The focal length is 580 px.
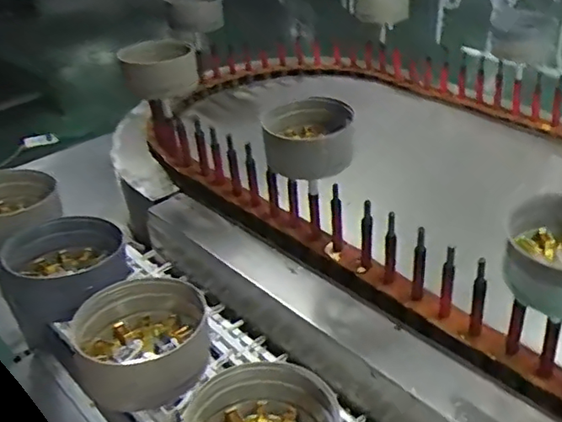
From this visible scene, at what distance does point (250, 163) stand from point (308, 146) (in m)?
0.217

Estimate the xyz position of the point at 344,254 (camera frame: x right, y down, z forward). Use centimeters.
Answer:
(10.4, 7.1, 93.8)

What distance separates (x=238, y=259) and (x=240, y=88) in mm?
709

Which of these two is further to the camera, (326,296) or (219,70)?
(219,70)

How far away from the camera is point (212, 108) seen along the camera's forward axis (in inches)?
63.30

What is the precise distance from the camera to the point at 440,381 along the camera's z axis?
2.611ft

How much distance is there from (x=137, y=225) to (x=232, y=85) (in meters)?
0.621

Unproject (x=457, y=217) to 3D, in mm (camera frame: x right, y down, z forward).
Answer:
(463, 18, 1475)

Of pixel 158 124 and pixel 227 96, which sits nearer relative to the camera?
pixel 158 124

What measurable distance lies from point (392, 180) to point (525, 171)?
350mm

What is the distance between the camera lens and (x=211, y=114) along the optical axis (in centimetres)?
162.0

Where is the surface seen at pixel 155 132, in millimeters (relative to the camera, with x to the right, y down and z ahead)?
(-257, -163, 1224)

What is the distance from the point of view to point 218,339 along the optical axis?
97.6 centimetres

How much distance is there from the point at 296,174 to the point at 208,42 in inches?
34.56

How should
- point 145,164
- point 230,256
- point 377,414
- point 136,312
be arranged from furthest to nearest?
1. point 145,164
2. point 230,256
3. point 377,414
4. point 136,312

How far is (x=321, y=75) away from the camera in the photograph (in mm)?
1715

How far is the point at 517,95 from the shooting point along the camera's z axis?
4.192ft

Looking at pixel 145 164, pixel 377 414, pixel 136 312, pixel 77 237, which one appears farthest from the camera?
pixel 145 164

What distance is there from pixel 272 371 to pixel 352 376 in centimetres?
32.5

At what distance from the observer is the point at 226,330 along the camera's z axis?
3.248ft

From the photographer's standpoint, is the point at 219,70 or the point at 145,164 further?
the point at 219,70

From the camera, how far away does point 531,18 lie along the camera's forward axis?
88.46 inches

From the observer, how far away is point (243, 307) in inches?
39.84
